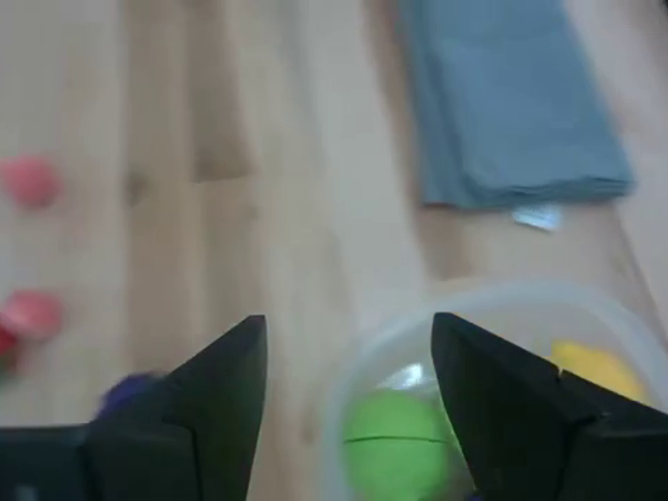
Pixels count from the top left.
**Question:** What do the fingertips have to move, sideways, up/down and forward/back, to reach the grey-blue cloth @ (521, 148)? (Unit: millimeters)
**Answer:** right: 122, up: 19, forward: 190

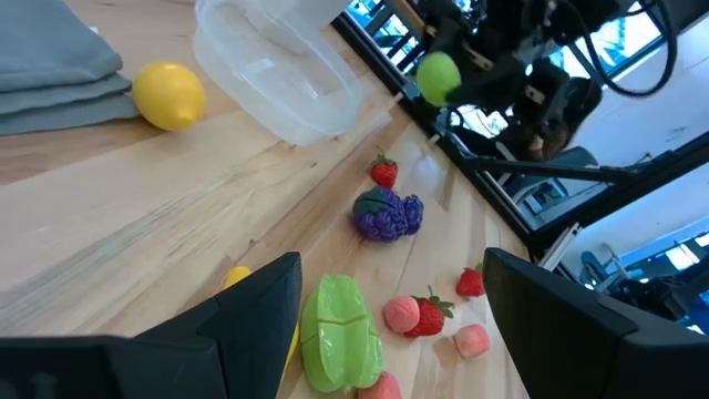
**Question:** What do the fingertips have to move, sideways, up/down and forward/back, to reach the yellow toy lemon @ (168, 90)? (Unit: millimeters)
**Answer:** left: 130, up: 46, forward: 139

